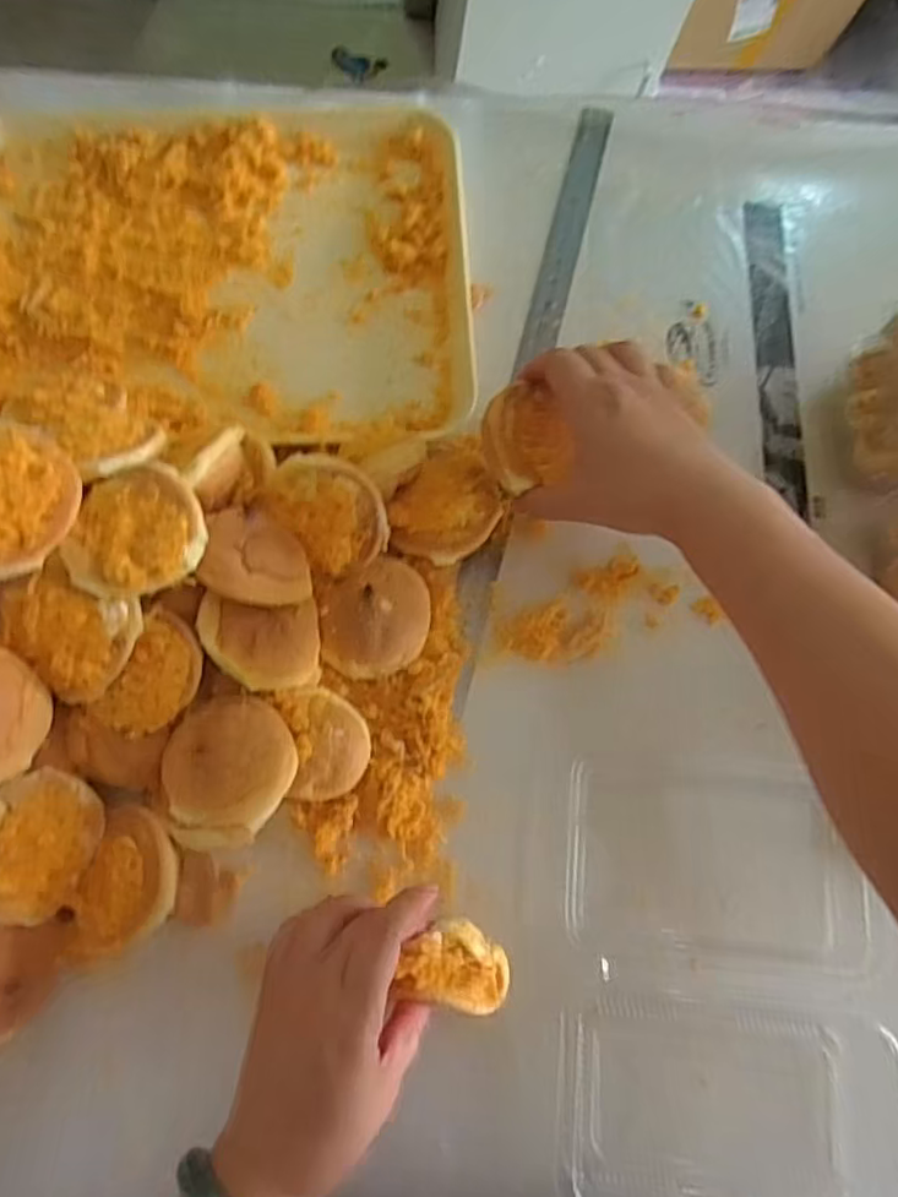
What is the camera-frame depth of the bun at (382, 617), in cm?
46.8
